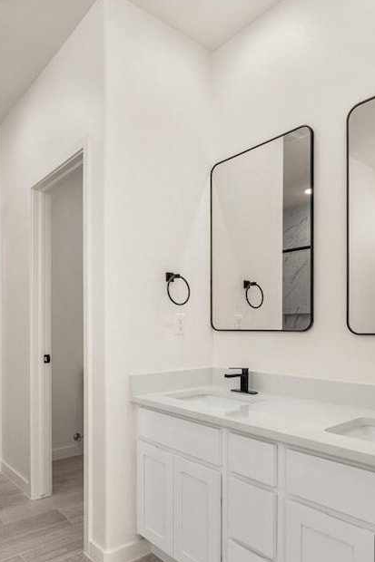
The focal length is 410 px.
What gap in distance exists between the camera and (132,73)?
2.25m

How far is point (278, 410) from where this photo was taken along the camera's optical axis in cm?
177

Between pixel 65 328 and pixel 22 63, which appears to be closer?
pixel 22 63

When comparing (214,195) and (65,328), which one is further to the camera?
(65,328)

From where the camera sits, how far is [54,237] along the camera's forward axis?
12.1ft

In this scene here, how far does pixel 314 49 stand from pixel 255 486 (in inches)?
77.1

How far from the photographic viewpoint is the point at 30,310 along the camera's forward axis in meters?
2.82

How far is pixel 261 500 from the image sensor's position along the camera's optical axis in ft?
4.55

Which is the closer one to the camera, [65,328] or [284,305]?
[284,305]

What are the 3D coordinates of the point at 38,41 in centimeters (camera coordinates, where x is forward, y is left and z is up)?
(259, 87, 137)

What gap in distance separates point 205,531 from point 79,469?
2013 millimetres

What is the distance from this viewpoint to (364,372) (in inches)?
68.9

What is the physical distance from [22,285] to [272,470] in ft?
7.49

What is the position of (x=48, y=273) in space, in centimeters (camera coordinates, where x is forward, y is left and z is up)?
(288, 98, 4)

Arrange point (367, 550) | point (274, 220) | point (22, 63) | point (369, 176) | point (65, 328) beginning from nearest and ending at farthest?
point (367, 550), point (369, 176), point (274, 220), point (22, 63), point (65, 328)

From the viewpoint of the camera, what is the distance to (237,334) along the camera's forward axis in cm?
233

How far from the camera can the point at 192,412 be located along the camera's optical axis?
1.66 m

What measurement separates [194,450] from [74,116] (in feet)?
6.25

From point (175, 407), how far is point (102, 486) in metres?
0.63

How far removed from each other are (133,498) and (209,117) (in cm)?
221

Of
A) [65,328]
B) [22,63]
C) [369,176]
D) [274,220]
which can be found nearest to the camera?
[369,176]

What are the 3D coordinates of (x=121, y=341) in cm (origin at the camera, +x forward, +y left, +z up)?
(202, 33, -31)

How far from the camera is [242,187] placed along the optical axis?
7.82 ft
